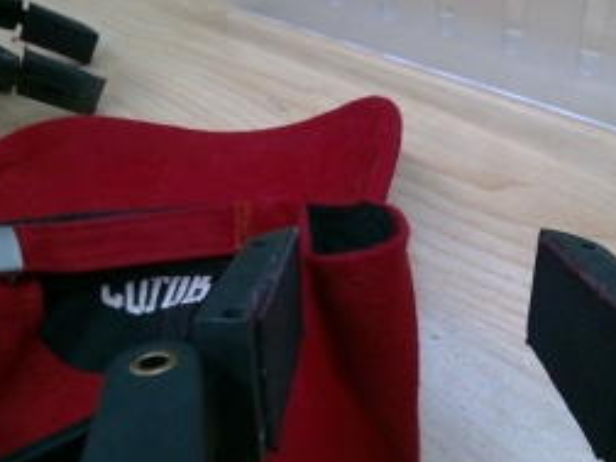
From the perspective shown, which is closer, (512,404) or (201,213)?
(512,404)

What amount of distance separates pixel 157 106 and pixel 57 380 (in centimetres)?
18.1

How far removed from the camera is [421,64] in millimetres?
308

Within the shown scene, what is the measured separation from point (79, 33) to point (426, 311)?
27.6cm

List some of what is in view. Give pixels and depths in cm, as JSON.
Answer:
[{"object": "rack", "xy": [492, 20], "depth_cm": 25.8}]

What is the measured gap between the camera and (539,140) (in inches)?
9.79

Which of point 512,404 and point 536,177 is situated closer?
point 512,404

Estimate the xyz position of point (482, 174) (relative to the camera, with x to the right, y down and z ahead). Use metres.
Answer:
(0.081, -0.026, 0.238)

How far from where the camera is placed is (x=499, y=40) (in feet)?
0.858

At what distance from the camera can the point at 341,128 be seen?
24.0 cm

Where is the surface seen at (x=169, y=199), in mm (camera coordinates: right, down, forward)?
(-59, -14, 240)

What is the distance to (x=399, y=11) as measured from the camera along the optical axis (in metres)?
0.296

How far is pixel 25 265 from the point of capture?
0.616ft

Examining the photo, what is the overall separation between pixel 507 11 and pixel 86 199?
21.2 centimetres

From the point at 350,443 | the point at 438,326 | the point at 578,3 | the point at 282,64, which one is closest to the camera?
the point at 350,443

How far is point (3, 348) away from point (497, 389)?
0.163 m

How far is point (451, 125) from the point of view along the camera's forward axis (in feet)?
0.877

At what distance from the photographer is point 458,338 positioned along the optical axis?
0.182m
